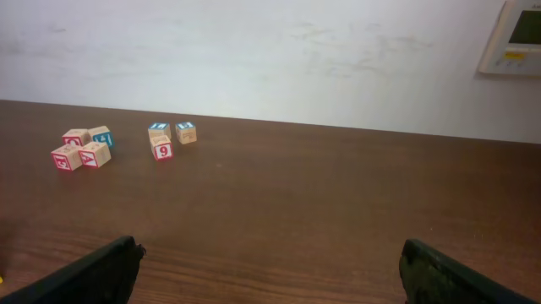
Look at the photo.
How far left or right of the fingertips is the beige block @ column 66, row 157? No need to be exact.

left: 12in

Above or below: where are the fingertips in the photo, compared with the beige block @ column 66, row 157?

below

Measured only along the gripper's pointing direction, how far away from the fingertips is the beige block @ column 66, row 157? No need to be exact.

12in

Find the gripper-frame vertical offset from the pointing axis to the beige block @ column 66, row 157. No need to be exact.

down: 4in

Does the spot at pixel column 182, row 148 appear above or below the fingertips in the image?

above

